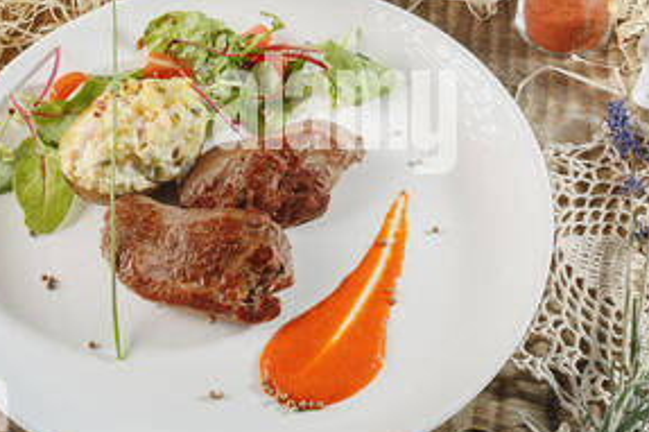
### how wide would u say the grilled meat piece at pixel 200,256 is
[cm] A rough figure will do.
4

### narrower than 6 centimeters, the orange sauce swirl at pixel 340,329? True or false?
True

### I'm curious how long the grilled meat piece at pixel 200,256 is. [cm] A rough figure will do.
8

### Between the herb sprig at pixel 114,184 and the orange sauce swirl at pixel 340,329, what's the distance? [cm] A rough figure will do.
11

